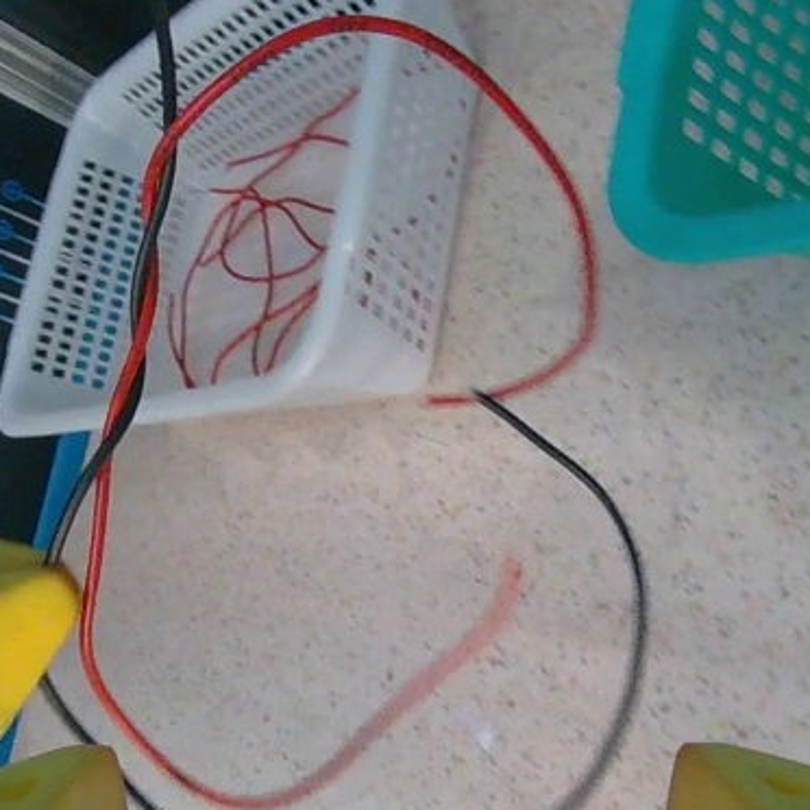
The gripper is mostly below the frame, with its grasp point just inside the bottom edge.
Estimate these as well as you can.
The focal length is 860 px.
Question: Tell me which way, left or right, the TCP should go for the teal basket at pixel (767, 48).
Answer: Right.

Question: How far in the gripper's pointing direction does the teal basket at pixel (767, 48) lie beyond the fingertips?
Answer: Around 24.7 cm.

Question: Report the teal basket at pixel (767, 48)'s offset above or below the gripper's aim line in the tool frame.
Answer: 7.4 cm up.

Question: Would the gripper still be short of the white basket at pixel (366, 342) after advancing 60 cm in the direction it points?
Answer: No.

